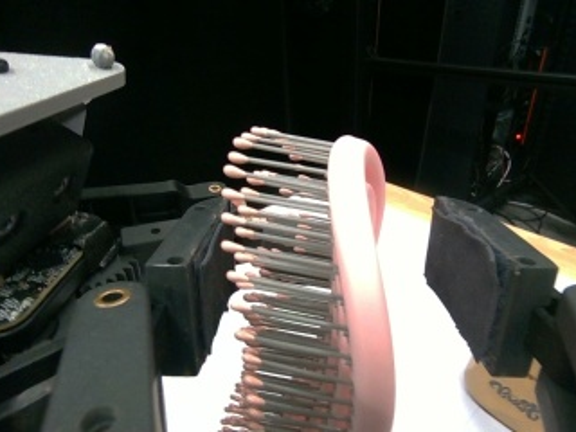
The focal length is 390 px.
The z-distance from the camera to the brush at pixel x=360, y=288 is 6.6 cm.
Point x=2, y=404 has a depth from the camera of 6.6 cm.
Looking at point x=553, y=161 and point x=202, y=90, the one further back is point x=553, y=161.
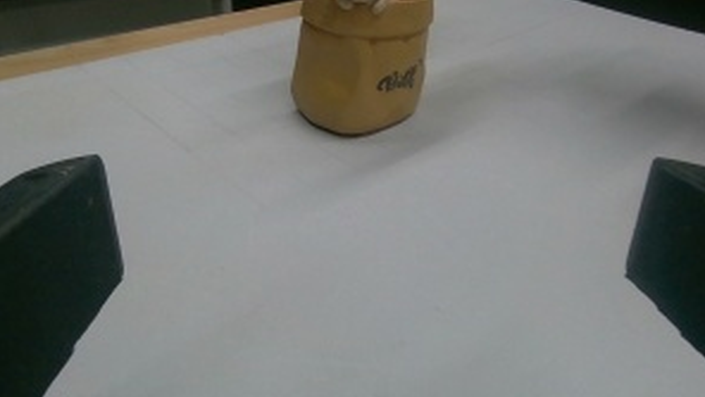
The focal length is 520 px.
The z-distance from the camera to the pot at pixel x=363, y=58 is 28.5 cm.
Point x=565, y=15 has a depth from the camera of 56.6 cm.
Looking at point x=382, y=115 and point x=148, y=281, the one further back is point x=382, y=115.
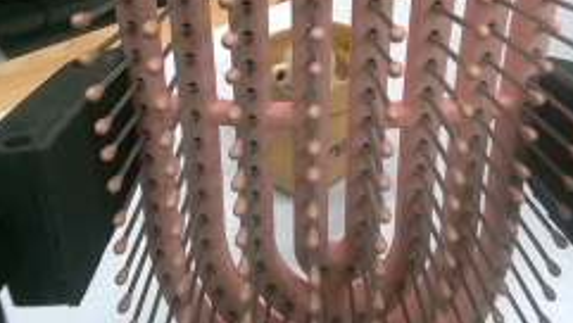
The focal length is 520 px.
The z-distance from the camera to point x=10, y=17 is 184.1 cm.
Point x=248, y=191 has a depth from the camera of 9.7 cm.
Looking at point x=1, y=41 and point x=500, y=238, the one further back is point x=1, y=41.
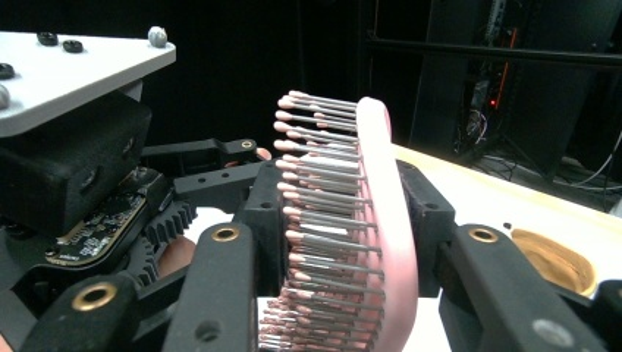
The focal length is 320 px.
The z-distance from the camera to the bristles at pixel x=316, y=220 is 8.3 cm.
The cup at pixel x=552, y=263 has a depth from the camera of 25.3 cm.
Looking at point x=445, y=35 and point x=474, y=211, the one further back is point x=445, y=35.
